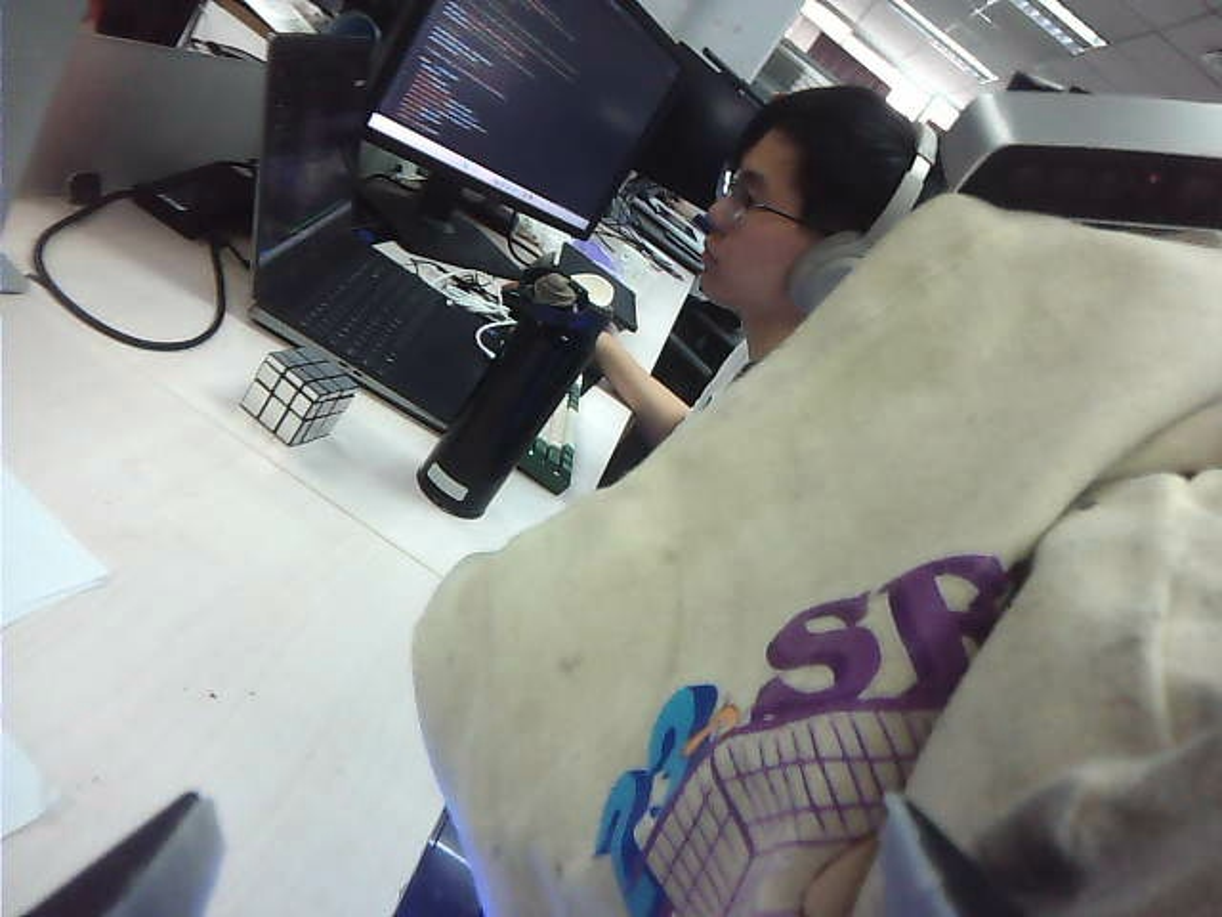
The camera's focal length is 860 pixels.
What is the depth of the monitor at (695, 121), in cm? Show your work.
Real size ≈ 41.5 cm
Edge pixels: (664, 185), (721, 70)
Size in the image = √((721 - 664)² + (185 - 70)²) = 128 px
Depth = focal length · real size / size in the image = 860 · 41.5 / 128 = 278.8 cm
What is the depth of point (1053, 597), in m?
0.116
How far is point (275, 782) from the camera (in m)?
0.485
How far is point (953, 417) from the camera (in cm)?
16.0
